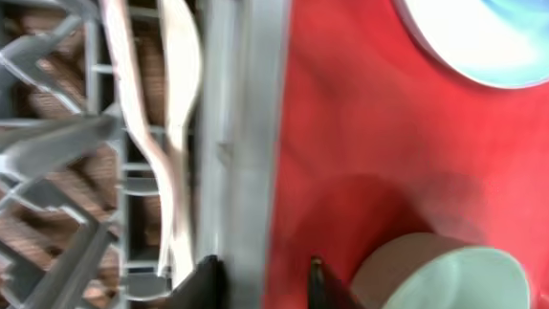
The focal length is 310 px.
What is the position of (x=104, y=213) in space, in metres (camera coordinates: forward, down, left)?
(0.160, 0.031, 0.090)

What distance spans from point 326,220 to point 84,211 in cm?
13.9

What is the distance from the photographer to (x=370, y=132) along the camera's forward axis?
0.650 feet

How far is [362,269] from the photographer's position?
0.211 metres

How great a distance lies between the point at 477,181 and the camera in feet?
0.756

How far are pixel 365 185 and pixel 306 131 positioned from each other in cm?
5.6

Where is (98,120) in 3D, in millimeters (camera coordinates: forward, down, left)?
(130, -15, 75)

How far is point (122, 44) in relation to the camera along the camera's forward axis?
11.8 cm

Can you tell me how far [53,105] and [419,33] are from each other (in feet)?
0.656

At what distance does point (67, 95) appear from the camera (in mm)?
140

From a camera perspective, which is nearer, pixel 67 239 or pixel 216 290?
pixel 216 290

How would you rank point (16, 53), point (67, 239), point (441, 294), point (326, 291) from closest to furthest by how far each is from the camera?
point (326, 291), point (16, 53), point (67, 239), point (441, 294)

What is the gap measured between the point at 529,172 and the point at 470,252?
113mm

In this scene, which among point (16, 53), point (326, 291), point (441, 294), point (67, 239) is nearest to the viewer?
point (326, 291)

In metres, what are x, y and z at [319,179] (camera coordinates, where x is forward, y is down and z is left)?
(0.195, 0.016, -0.028)

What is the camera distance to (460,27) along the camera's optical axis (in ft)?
0.643

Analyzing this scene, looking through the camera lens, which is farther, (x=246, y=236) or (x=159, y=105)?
(x=159, y=105)

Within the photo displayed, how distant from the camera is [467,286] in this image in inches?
9.13

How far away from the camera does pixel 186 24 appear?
0.125 meters

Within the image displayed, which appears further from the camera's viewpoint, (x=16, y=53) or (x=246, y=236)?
(x=16, y=53)

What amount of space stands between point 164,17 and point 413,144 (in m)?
0.168

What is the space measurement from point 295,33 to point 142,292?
0.158m

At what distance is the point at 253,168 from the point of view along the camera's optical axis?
0.075m
